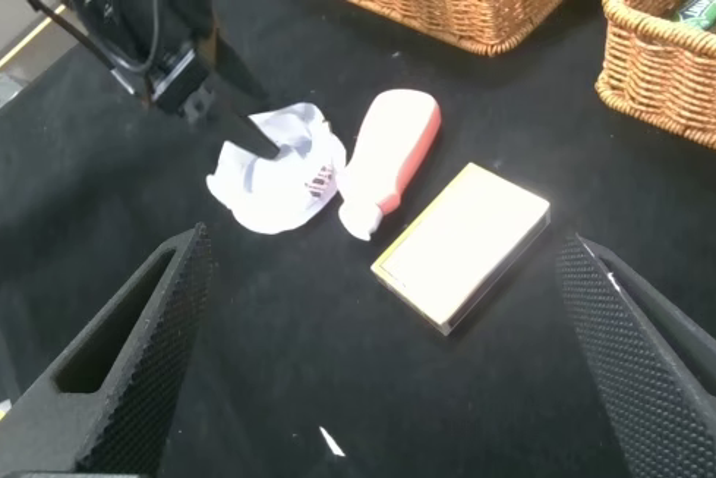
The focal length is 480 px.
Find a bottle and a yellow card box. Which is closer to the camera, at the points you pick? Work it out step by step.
Bottle: at (401, 119), depth ≈ 33.4 cm
Yellow card box: at (483, 220), depth ≈ 28.5 cm
Compare the depths: 28.5 < 33.4
Answer: yellow card box
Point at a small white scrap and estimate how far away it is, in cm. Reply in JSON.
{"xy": [330, 442], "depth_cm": 27.6}
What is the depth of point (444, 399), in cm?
26.2
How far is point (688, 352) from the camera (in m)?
0.089
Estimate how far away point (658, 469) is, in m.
0.086
